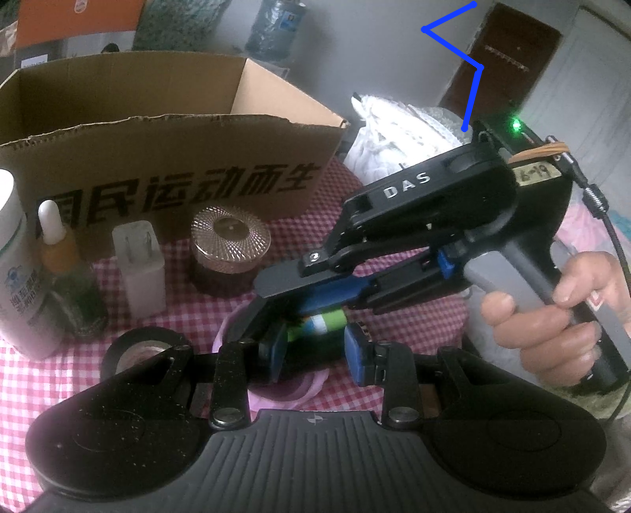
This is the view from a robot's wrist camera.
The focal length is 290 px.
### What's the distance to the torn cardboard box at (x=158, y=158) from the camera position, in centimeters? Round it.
About 15 cm.

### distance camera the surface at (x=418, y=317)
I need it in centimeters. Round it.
About 27 cm.

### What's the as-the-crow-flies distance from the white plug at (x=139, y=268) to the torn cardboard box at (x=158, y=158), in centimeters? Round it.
About 7 cm.

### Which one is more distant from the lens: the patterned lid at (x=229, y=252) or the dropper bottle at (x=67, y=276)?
The patterned lid.

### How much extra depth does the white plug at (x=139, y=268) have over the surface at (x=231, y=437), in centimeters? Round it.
About 9 cm.

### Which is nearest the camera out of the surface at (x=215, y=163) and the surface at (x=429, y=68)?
The surface at (x=215, y=163).

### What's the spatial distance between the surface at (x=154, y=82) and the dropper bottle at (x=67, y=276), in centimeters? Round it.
About 28 cm.

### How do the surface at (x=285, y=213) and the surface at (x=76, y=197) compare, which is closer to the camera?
The surface at (x=76, y=197).

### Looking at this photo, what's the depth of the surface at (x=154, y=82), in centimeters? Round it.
About 26 cm.

